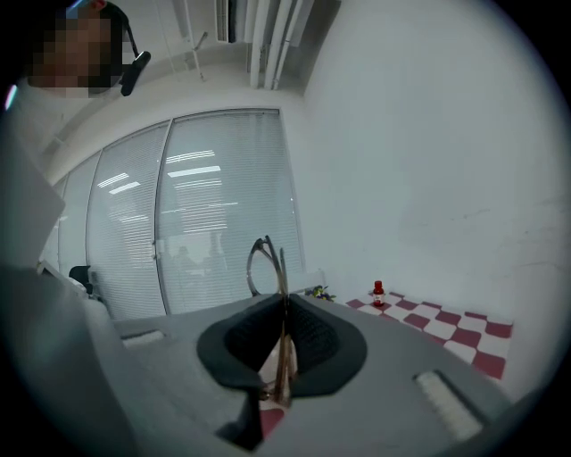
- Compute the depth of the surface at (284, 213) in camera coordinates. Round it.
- 0.98 meters.
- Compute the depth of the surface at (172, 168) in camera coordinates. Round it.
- 0.85 meters.
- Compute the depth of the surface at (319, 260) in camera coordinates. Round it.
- 0.96 meters.
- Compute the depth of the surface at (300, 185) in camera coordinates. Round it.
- 1.01 meters.
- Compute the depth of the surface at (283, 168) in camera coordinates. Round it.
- 1.03 meters.
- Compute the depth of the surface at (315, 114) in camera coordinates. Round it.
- 0.99 meters.
